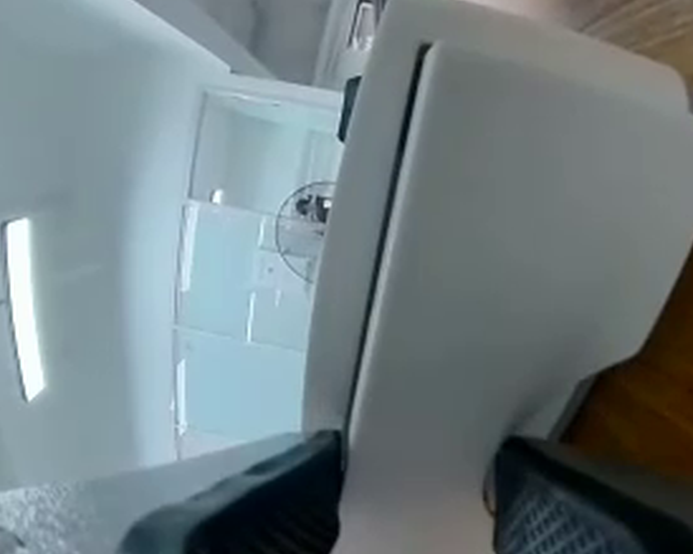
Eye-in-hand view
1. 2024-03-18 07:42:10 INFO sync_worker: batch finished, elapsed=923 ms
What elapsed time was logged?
923 ms
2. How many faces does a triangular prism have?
Five faces
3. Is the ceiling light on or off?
The light is on, glowing bright white.
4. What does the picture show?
A sideways wrist-camera view shows two dark gripper fingers near a large smooth pale-grey object, with a room, a round wire-guarded fan and a bright light behind it.
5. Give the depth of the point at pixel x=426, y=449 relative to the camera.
99 millimetres
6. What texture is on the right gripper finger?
It has a raised crisscross, diamond-like pattern.
